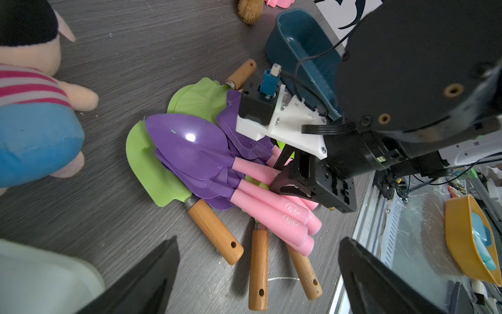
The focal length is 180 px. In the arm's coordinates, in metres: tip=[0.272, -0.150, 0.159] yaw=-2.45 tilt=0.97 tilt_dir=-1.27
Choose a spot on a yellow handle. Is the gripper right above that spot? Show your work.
Yellow handle: pixel (201, 213)
Where the gripper would land: (198, 239)
Gap right in the picture ≈ -0.004 m
Gap up in the picture ≈ 0.027 m
Picture right, in the arm's axes = (cos(yaw), sin(yaw)) = (cos(-2.45), sin(-2.45)) = (-0.770, -0.638)
Picture up, in the arm's axes = (-sin(yaw), cos(yaw)) = (0.638, -0.770)
Move = gap right × picture right + gap up × picture up = -0.004 × (-0.770, -0.638) + 0.027 × (0.638, -0.770) = (0.020, -0.018) m
Target = tip + move = (0.272, -0.150) + (0.020, -0.018) = (0.292, -0.168) m
Length of the move = √(0.020² + (-0.018)²) = 0.027 m
Lined up (within 0.02 m)? 0.027 ≥ 0.02, so no
